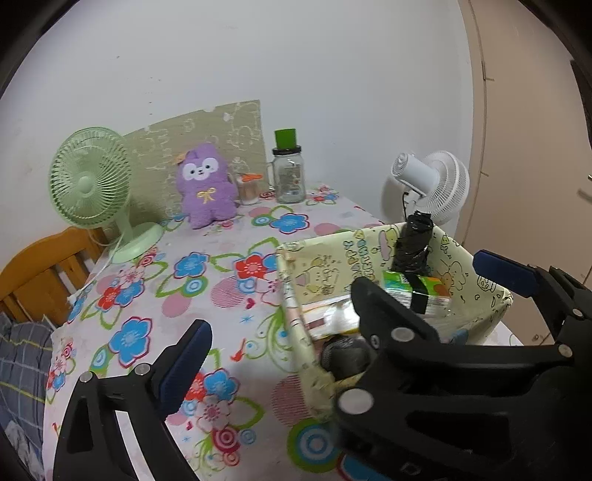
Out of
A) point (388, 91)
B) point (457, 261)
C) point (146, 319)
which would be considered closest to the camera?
point (457, 261)

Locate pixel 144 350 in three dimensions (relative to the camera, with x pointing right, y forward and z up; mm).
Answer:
(-207, 236, -124)

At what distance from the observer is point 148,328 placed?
0.884ft

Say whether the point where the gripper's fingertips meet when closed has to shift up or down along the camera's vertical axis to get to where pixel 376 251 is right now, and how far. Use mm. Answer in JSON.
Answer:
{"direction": "up", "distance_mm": 43}

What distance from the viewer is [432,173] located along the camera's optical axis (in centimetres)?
62.7

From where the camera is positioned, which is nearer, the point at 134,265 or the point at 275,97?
the point at 134,265

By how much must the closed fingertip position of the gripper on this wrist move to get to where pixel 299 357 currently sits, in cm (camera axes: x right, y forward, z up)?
(0.1, 0.4, -2.8)

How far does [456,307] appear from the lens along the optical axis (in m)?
0.209

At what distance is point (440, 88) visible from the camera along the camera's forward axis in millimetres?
627

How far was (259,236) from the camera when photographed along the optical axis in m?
0.444

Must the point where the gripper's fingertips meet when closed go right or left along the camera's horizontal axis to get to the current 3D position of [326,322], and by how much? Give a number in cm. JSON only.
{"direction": "right", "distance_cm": 2.0}

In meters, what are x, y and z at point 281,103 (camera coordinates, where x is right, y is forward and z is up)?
(-0.049, 0.538, 0.439)

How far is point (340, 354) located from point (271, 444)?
0.355 feet

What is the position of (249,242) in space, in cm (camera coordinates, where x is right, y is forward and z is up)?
(-9.5, 43.0, 3.0)

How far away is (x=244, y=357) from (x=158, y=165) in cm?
56.1

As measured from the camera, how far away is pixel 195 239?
46.6 cm

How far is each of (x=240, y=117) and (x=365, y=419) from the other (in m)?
0.665

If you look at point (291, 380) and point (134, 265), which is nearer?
point (291, 380)

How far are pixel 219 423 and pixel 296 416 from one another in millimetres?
76

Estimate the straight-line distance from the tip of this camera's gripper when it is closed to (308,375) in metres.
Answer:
0.036

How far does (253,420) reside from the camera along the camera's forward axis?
173 mm

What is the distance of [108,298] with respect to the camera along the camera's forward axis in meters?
0.322

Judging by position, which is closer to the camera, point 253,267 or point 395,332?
point 395,332

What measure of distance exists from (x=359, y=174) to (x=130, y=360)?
81.7cm

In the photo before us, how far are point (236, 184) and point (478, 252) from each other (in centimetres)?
56.4

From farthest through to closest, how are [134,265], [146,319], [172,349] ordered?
[134,265] > [146,319] > [172,349]

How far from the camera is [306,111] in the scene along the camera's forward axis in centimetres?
57.4
